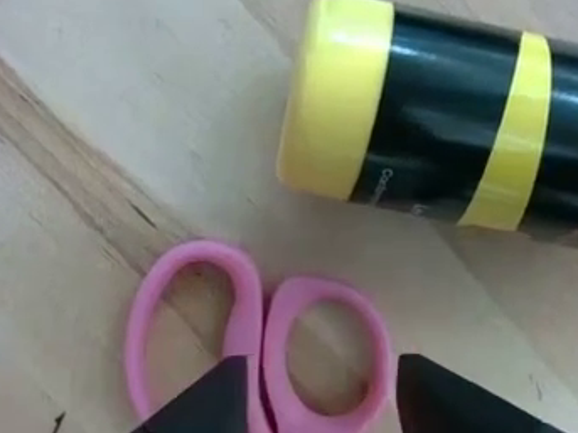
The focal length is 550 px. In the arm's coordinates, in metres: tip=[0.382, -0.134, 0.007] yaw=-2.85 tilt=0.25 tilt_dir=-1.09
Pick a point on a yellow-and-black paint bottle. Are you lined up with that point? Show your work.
Yellow-and-black paint bottle: at (538, 135)
Going straight down, the gripper lands at: (332, 368)
Gap right in the image ≈ 0.029 m
Gap up in the image ≈ 0.045 m
Image right, in the arm's axes = (cos(yaw), sin(yaw)) = (cos(-2.85), sin(-2.85)) = (-0.958, -0.287)
Image up, in the arm's axes = (-sin(yaw), cos(yaw)) = (0.287, -0.958)
Move = gap right · image right + gap up · image up = 0.029 · (-0.958, -0.287) + 0.045 · (0.287, -0.958) = (-0.015, -0.051) m
Target = tip + move = (0.382, -0.134) + (-0.015, -0.051) = (0.367, -0.185) m
Distance to move = √((-0.015)² + (-0.051)²) = 0.053 m
Lined up (within 0.02 m)? 0.053 ≥ 0.02, so no
